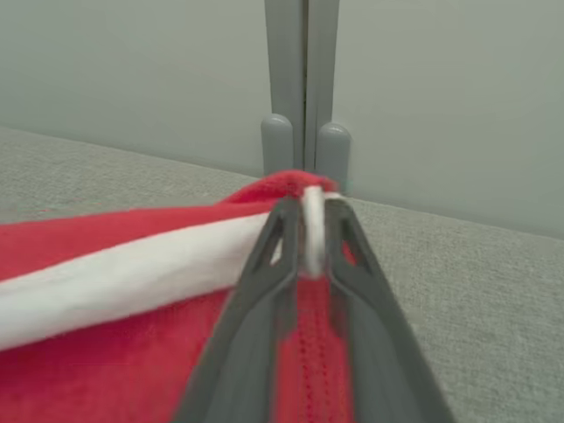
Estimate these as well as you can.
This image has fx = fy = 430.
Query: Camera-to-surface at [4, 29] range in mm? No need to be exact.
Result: 538 mm
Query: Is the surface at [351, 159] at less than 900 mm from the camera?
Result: yes
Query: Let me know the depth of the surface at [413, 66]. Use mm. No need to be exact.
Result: 422 mm
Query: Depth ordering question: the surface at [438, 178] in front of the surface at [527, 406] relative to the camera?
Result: no
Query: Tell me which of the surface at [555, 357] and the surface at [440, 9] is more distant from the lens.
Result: the surface at [440, 9]
